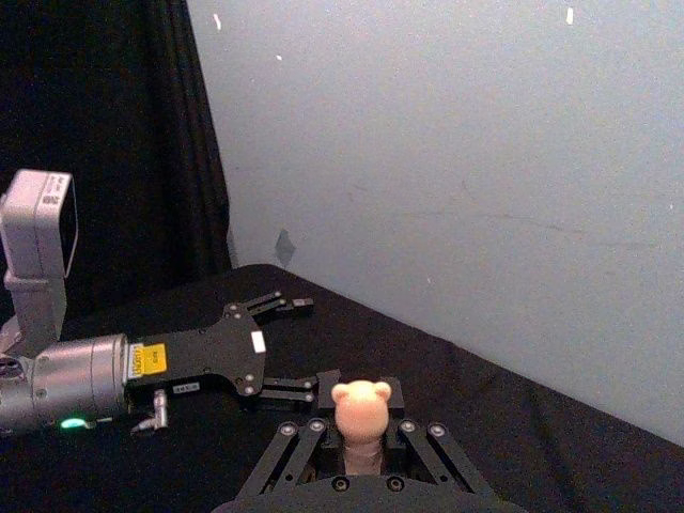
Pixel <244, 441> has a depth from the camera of 40.9cm.
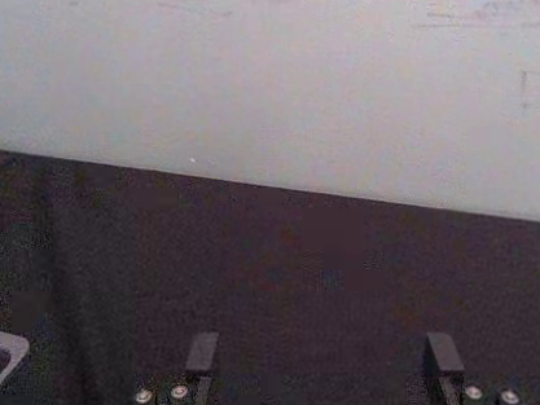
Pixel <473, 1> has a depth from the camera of 31.7cm.
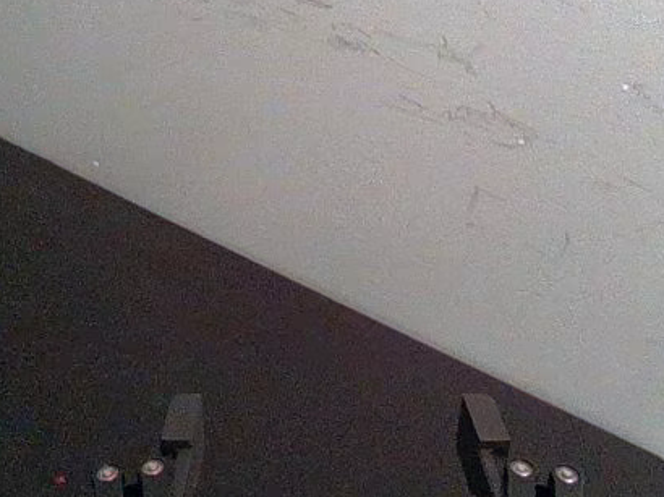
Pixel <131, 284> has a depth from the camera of 38.1cm.
